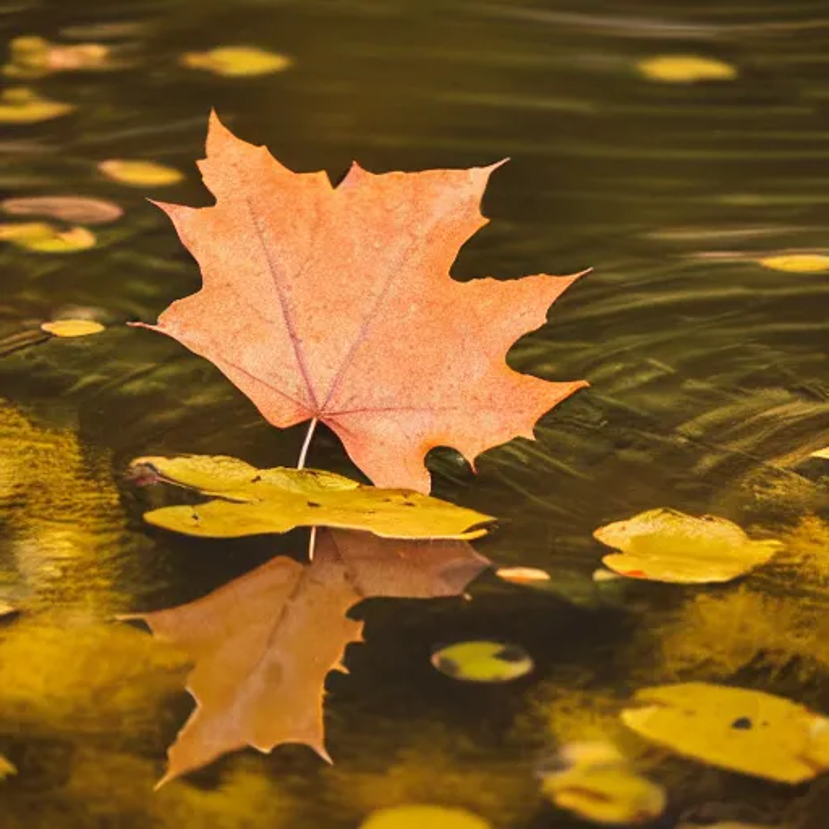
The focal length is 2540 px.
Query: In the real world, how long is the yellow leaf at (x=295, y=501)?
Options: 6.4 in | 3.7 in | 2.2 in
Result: 3.7 in
